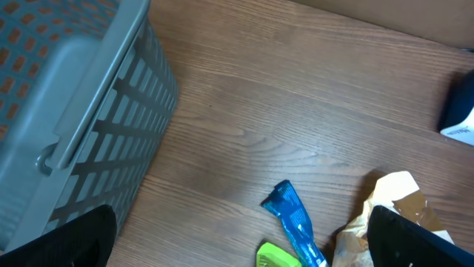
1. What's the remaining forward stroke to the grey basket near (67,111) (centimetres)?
About 6.5 cm.
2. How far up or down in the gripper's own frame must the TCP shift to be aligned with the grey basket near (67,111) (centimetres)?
Move the gripper 2.1 cm up.
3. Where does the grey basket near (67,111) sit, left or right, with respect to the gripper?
Looks like left.
